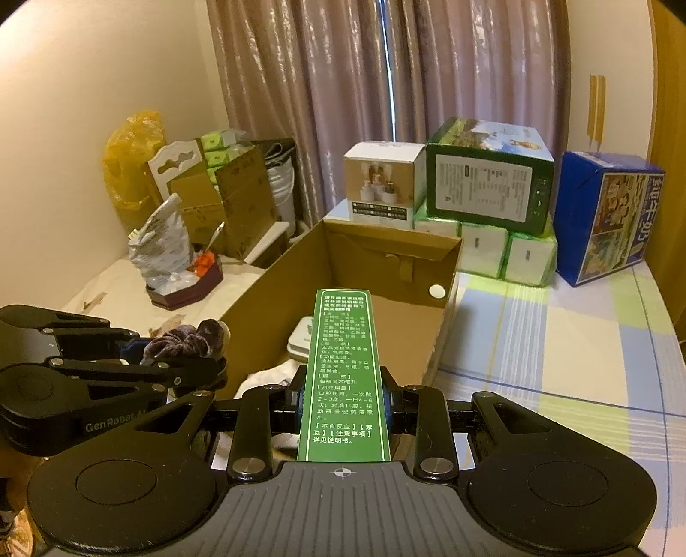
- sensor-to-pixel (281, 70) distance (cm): 135.2
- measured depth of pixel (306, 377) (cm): 11.8
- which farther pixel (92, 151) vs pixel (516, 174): pixel (92, 151)
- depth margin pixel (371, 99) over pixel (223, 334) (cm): 113.3
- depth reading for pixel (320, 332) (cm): 13.4
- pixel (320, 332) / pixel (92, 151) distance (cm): 167.1
